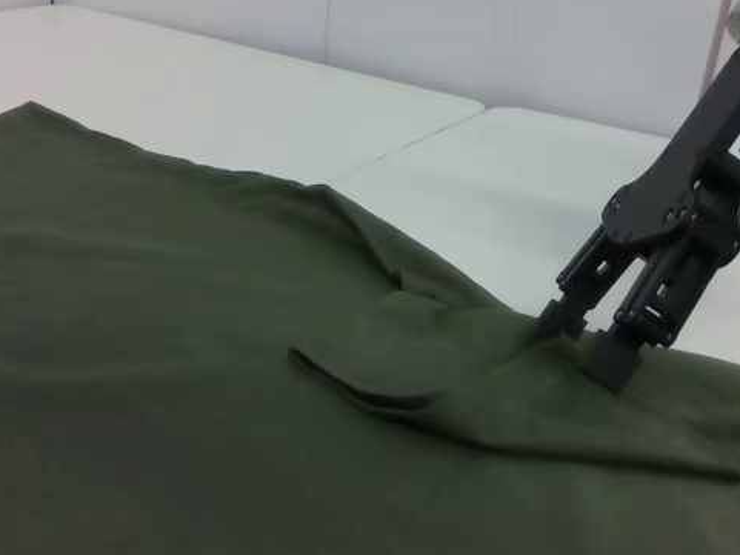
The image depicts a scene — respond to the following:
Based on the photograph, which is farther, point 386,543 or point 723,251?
point 723,251

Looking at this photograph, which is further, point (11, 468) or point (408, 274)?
point (408, 274)

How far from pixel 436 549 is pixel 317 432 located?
0.252ft

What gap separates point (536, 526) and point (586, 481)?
3.7cm

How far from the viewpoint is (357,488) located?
35.7 cm

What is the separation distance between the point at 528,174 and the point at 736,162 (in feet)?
0.93

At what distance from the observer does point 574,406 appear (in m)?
0.42

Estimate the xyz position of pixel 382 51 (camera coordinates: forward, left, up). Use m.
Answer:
(0.937, -0.012, 0.226)

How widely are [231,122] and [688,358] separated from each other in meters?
0.44

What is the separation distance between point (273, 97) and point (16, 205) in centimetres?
32.1

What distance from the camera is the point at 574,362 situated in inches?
17.70

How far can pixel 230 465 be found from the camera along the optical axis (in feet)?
1.19

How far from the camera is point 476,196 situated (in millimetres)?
654

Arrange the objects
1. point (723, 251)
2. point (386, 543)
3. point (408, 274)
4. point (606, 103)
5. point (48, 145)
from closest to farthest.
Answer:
point (386, 543), point (723, 251), point (408, 274), point (48, 145), point (606, 103)

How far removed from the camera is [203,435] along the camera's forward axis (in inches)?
14.86

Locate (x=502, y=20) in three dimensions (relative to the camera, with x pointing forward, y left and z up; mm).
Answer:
(870, -121, 237)

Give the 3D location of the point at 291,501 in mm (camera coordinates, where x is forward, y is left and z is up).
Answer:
(346, 29, -83)

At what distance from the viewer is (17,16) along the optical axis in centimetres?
104.1

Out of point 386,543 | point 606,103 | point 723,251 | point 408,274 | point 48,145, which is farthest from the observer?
point 606,103

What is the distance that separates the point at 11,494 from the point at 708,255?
306 millimetres

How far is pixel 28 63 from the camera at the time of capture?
859 mm

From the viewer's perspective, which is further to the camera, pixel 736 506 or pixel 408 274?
pixel 408 274

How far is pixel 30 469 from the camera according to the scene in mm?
349
